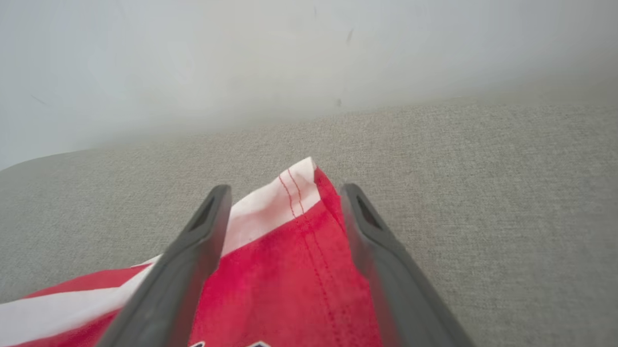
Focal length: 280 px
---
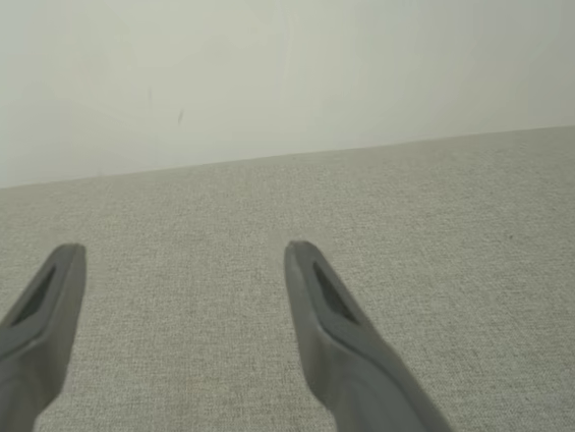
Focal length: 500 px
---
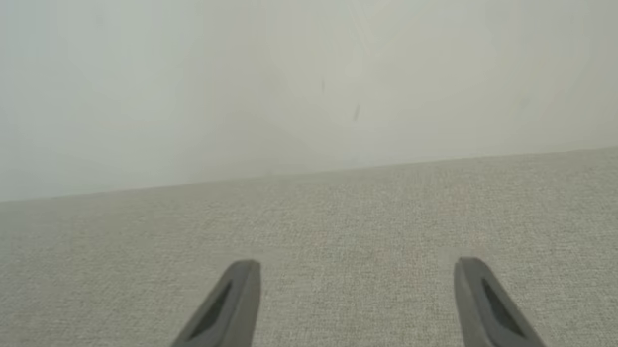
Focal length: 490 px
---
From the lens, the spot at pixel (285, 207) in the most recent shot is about 34.1 cm away.
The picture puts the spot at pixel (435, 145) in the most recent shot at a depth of 53.3 cm.
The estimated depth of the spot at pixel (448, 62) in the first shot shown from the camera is 31.4 cm.
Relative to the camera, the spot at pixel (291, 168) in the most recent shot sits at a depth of 58.3 cm.
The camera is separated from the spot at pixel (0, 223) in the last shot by 41.4 cm.
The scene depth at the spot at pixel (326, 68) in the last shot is 52.2 cm.
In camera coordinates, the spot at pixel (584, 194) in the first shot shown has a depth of 14.8 cm.
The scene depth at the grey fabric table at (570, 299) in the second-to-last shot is 27.0 cm.
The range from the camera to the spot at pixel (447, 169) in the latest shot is 36.2 cm.
